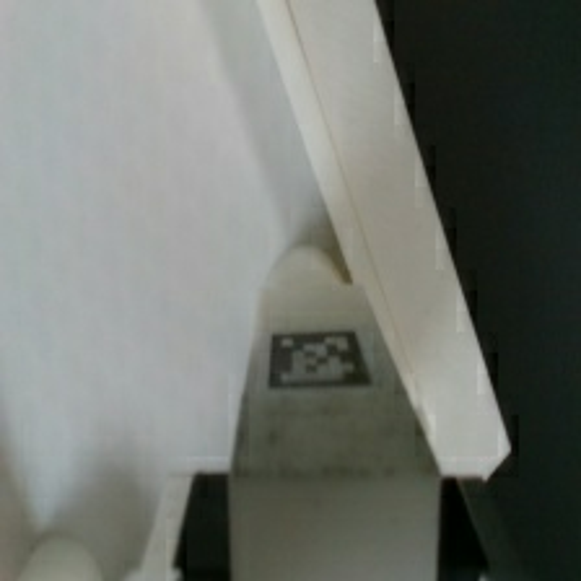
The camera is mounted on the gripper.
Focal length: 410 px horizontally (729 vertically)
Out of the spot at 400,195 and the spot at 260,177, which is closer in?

spot at 400,195

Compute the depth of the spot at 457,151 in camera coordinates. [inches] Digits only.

6

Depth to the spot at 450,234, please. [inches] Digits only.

6

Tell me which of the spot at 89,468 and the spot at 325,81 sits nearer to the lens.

spot at 325,81

